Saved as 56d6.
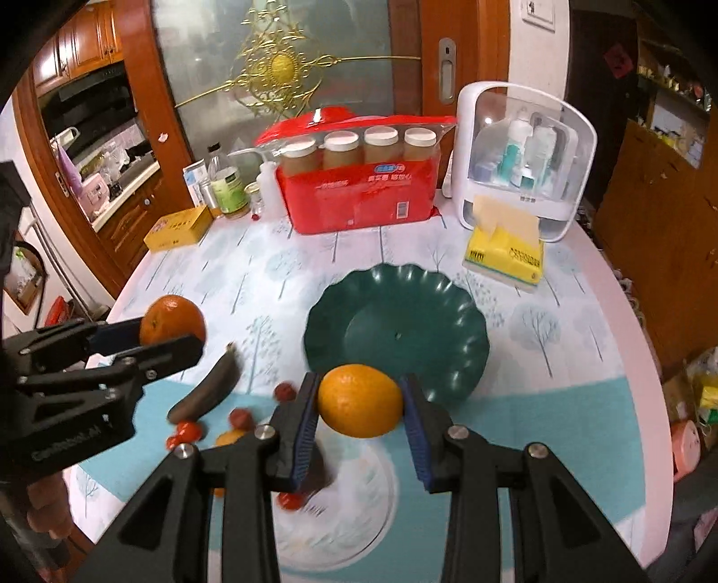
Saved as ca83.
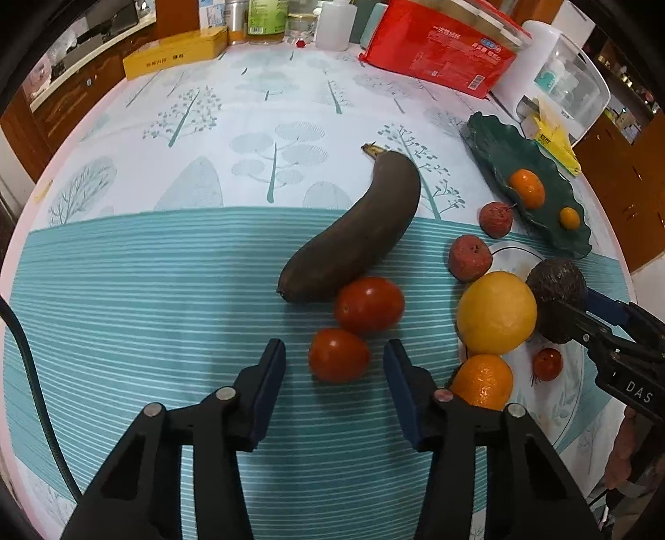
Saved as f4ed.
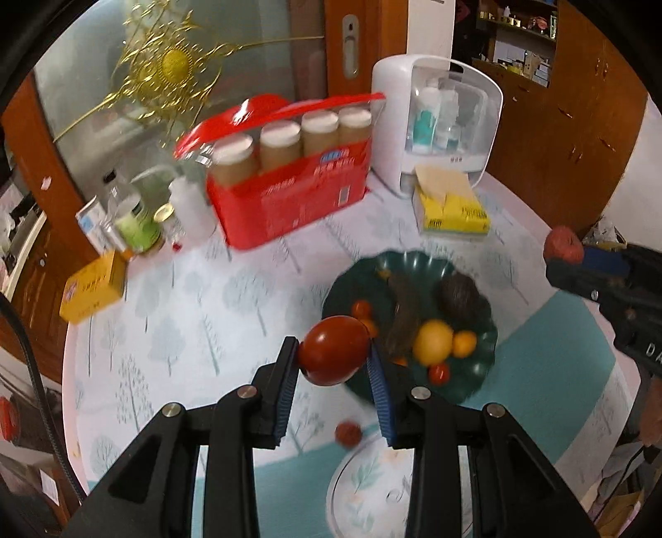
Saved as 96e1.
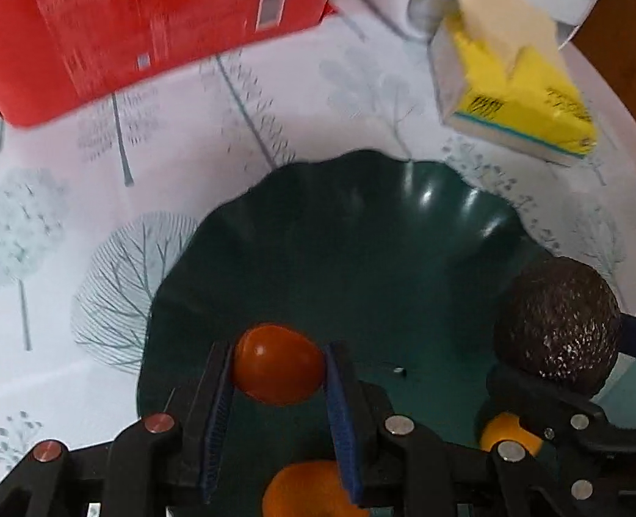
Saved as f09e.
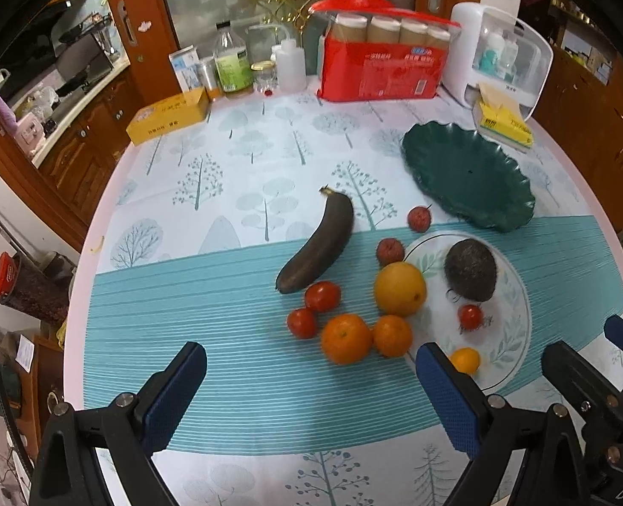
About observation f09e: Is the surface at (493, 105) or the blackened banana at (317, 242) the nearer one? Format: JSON {"value": "blackened banana at (317, 242)"}
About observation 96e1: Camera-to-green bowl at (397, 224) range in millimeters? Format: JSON {"value_mm": 203}
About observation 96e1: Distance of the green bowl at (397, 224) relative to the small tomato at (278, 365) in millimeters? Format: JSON {"value_mm": 125}
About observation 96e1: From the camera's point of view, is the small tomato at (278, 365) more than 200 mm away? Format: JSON {"value": false}
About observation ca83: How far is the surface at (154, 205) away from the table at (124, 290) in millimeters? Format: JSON {"value_mm": 66}
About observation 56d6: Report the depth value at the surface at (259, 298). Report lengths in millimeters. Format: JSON {"value_mm": 429}
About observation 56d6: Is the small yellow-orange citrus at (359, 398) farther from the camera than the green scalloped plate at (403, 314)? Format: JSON {"value": false}
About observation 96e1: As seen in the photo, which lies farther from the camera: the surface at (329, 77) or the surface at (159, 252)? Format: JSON {"value": "surface at (329, 77)"}
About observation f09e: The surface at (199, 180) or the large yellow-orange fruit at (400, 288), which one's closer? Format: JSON {"value": "large yellow-orange fruit at (400, 288)"}
